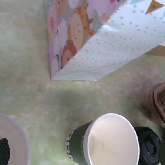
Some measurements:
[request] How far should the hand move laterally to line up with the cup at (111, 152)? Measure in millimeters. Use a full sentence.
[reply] To line the gripper up with the cup at (111, 152), it needs to move 48 mm right.
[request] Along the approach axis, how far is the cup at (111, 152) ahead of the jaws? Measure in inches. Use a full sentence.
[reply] The cup at (111, 152) lies ahead of the gripper tips, along the gripper axis, by 4.3 in.
